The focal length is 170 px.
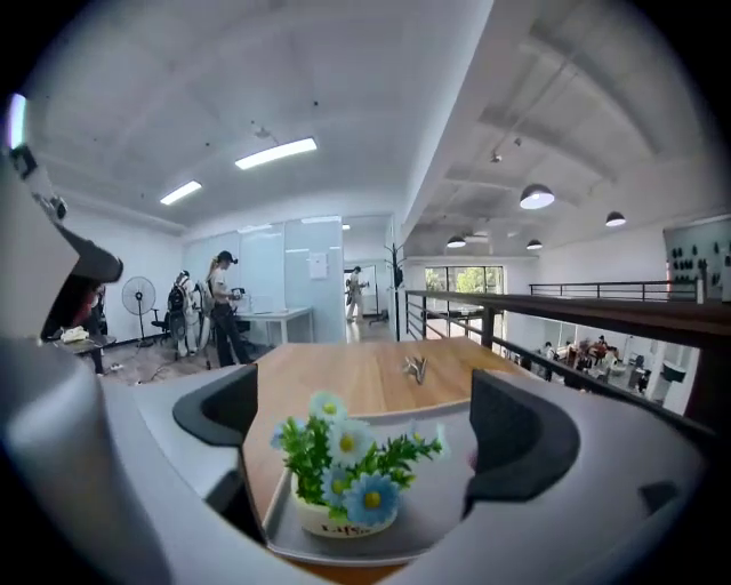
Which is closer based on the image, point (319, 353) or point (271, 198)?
point (319, 353)

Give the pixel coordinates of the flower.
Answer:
(342, 466)

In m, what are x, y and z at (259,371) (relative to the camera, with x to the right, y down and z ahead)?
(-0.384, 0.313, 0.551)

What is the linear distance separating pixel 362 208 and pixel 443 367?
303.8 cm

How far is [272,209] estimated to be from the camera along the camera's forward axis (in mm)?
3171

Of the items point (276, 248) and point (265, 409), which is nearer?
point (265, 409)

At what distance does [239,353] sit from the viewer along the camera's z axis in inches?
82.06

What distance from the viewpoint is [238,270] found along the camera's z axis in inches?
127.32

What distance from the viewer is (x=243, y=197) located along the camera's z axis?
3.196 meters

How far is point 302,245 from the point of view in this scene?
10.206 feet

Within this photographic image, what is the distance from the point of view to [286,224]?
10.279 ft

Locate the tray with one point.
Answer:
(456, 502)

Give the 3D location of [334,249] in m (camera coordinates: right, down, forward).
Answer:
(-0.523, -0.690, 3.052)

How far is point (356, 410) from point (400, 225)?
2.989 metres

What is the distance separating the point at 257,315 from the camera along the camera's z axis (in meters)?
2.115

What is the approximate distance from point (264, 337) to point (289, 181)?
3266 millimetres

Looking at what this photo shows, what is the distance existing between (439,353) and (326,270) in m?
2.673

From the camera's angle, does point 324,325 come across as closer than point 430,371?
No

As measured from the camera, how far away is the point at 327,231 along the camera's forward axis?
3.069 meters
